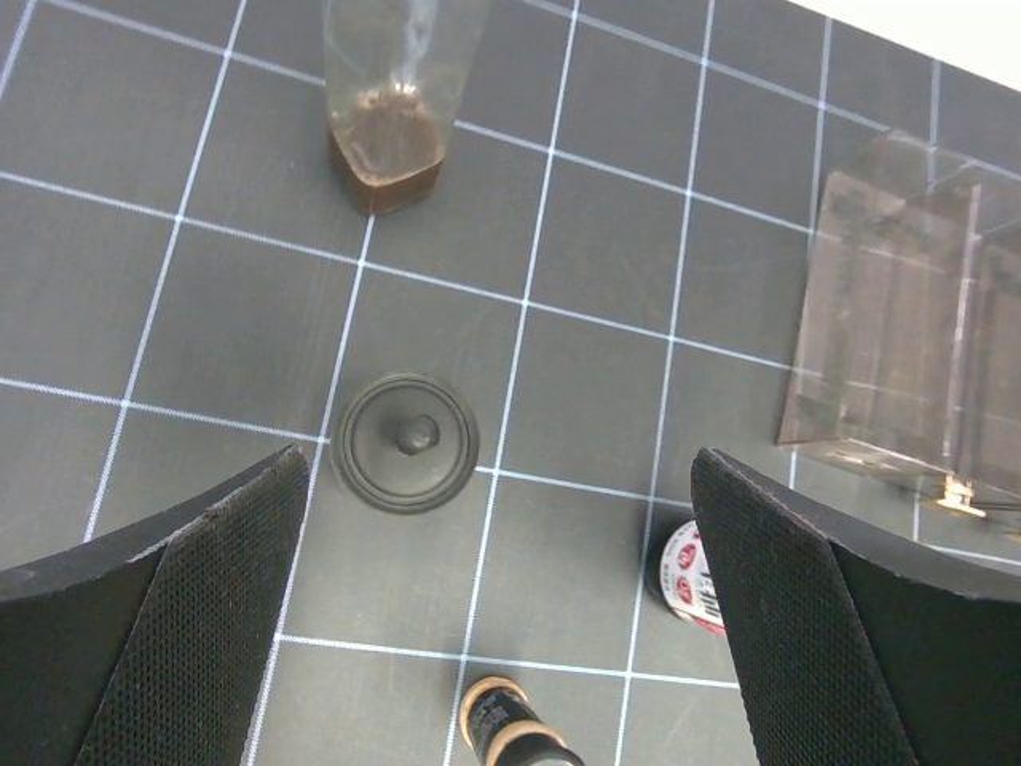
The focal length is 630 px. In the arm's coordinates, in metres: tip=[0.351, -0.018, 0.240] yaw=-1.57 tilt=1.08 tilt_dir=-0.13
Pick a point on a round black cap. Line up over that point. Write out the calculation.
Round black cap: pixel (404, 441)
Going straight down, the gripper lands at: (430, 481)
Error right in the image ≈ -0.015 m
Error up in the image ≈ 0.013 m
Image right, in the arm's axes = (cos(yaw), sin(yaw)) = (cos(-1.57), sin(-1.57)) = (0.001, -1.000)
Image up, in the arm's axes = (-sin(yaw), cos(yaw)) = (1.000, 0.001)
Move = error right × image right + error up × image up = -0.015 × (0.001, -1.000) + 0.013 × (1.000, 0.001) = (0.013, 0.015) m
New position = tip + move = (0.351, -0.018) + (0.013, 0.015) = (0.364, -0.003) m
Length of the move = √(0.013² + 0.015²) = 0.01985 m
Already lined up (within 0.02 m)? 0.01985 < 0.02, so yes
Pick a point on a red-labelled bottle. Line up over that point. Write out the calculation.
Red-labelled bottle: pixel (691, 576)
Going straight down, the gripper lands at: (430, 481)
Error right in the image ≈ 0.149 m
Error up in the image ≈ -0.047 m
Image right, in the arm's axes = (cos(yaw), sin(yaw)) = (cos(-1.57), sin(-1.57)) = (0.001, -1.000)
Image up, in the arm's axes = (-sin(yaw), cos(yaw)) = (1.000, 0.001)
Move = error right × image right + error up × image up = 0.149 × (0.001, -1.000) + (-0.047) × (1.000, 0.001) = (-0.047, -0.149) m
New position = tip + move = (0.351, -0.018) + (-0.047, -0.149) = (0.304, -0.167) m
Length of the move = √((-0.047)² + (-0.149)²) = 0.156 m
Already lined up (within 0.02 m)? 0.156 ≥ 0.02, so no
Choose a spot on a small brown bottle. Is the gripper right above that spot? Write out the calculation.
Small brown bottle: pixel (511, 725)
Going straight down, the gripper lands at: (430, 481)
Error right in the image ≈ 0.046 m
Error up in the image ≈ -0.111 m
Image right, in the arm's axes = (cos(yaw), sin(yaw)) = (cos(-1.57), sin(-1.57)) = (0.001, -1.000)
Image up, in the arm's axes = (-sin(yaw), cos(yaw)) = (1.000, 0.001)
Move = error right × image right + error up × image up = 0.046 × (0.001, -1.000) + (-0.111) × (1.000, 0.001) = (-0.111, -0.046) m
New position = tip + move = (0.351, -0.018) + (-0.111, -0.046) = (0.240, -0.064) m
Length of the move = √((-0.111)² + (-0.046)²) = 0.120 m
Lined up (within 0.02 m)? 0.120 ≥ 0.02, so no
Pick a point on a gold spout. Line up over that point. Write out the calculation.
Gold spout: pixel (957, 497)
Going straight down, the gripper lands at: (430, 481)
Error right in the image ≈ 0.366 m
Error up in the image ≈ -0.004 m
Image right, in the arm's axes = (cos(yaw), sin(yaw)) = (cos(-1.57), sin(-1.57)) = (0.001, -1.000)
Image up, in the arm's axes = (-sin(yaw), cos(yaw)) = (1.000, 0.001)
Move = error right × image right + error up × image up = 0.366 × (0.001, -1.000) + (-0.004) × (1.000, 0.001) = (-0.004, -0.366) m
New position = tip + move = (0.351, -0.018) + (-0.004, -0.366) = (0.347, -0.384) m
Length of the move = √((-0.004)² + (-0.366)²) = 0.366 m
Already lined up (within 0.02 m)? 0.366 ≥ 0.02, so no
